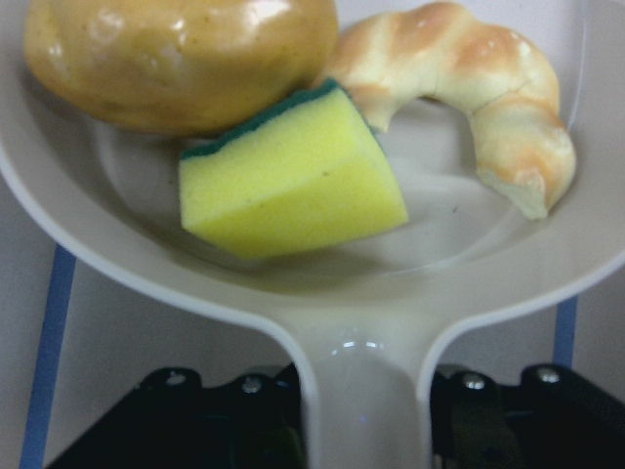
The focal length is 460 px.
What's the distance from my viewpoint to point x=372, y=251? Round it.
17cm
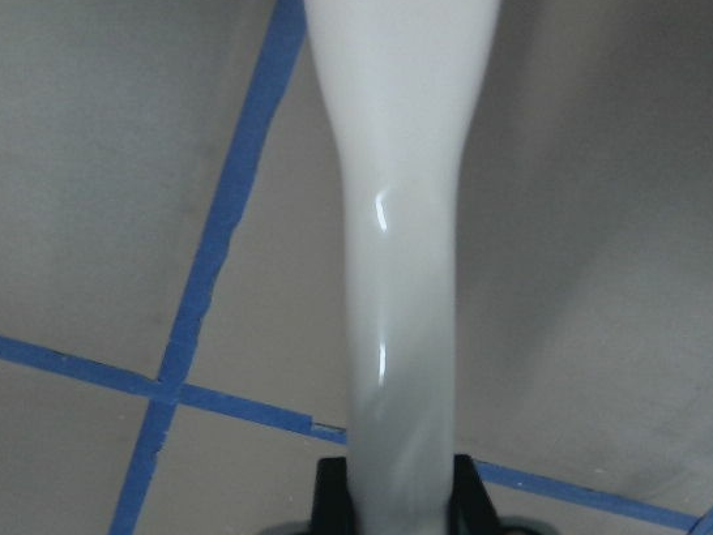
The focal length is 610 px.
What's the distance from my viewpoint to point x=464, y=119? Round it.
12cm
